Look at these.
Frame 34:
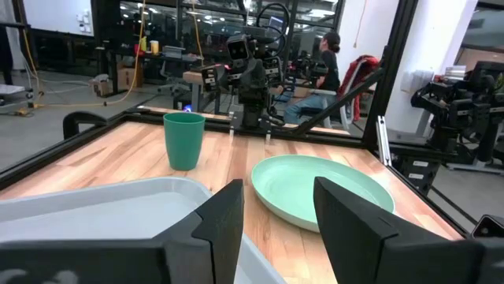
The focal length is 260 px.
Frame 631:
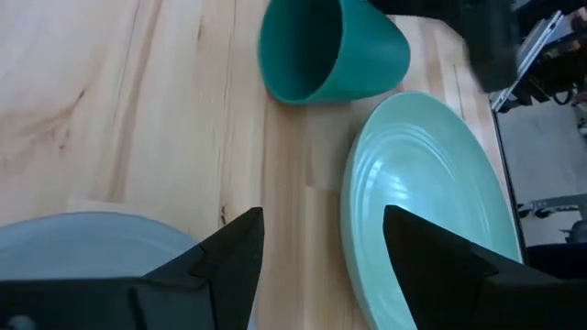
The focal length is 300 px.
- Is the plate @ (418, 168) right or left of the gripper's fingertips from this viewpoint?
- right
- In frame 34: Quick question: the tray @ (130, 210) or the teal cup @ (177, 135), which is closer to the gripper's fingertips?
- the tray
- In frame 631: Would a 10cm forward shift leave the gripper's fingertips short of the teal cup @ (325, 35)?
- yes
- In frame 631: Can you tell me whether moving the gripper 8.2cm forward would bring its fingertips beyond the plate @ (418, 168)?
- no
